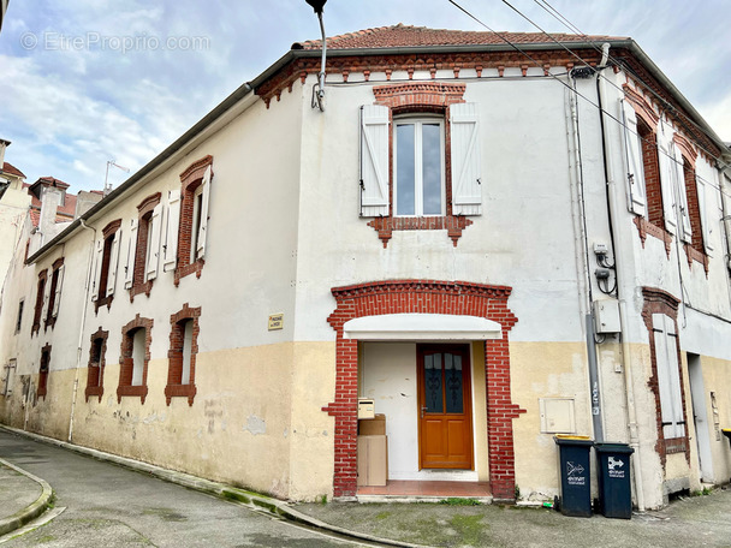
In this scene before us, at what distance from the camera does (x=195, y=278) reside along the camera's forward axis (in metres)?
11.4

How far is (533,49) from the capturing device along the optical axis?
911 cm

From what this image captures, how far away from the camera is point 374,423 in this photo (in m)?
8.77

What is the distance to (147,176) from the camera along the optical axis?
1404 cm

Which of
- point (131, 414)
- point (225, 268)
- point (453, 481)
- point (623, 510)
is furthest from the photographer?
point (131, 414)

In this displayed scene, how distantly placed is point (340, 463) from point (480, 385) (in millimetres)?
2644

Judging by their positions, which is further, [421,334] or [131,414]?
[131,414]

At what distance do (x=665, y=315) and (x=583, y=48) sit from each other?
14.8ft

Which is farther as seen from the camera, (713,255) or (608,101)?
(713,255)

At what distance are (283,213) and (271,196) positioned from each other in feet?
1.92

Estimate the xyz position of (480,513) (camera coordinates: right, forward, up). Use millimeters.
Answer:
(1506, 7395, -3146)

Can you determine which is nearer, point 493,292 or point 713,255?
point 493,292

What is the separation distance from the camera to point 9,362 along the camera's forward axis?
2319 centimetres

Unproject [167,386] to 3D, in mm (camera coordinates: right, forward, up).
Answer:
(-4059, 11570, -2307)

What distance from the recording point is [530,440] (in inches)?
318

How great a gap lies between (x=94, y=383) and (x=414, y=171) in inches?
452

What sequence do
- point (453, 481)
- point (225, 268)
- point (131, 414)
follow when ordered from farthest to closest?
point (131, 414)
point (225, 268)
point (453, 481)

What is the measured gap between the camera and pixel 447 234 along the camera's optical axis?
28.8ft

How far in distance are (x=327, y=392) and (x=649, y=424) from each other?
469 cm

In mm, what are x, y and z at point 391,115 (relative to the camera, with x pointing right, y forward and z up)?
(426, 9289, 2605)

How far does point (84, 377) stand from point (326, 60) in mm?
11674

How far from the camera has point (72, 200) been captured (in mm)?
34000

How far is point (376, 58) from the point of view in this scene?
9391 millimetres
